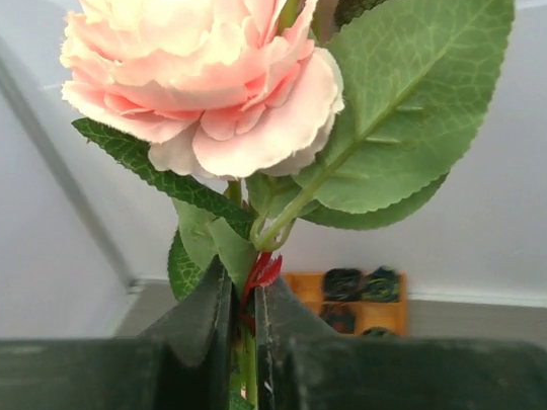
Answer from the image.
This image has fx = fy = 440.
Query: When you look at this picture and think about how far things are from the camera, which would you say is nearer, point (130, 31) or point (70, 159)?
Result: point (130, 31)
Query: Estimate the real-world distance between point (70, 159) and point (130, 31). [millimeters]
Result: 1080 mm
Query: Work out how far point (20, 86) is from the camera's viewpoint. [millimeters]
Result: 940 mm
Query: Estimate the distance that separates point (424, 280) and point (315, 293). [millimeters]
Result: 239 mm
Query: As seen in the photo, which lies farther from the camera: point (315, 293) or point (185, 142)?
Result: point (315, 293)
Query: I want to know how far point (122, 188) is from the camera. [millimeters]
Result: 1073 mm
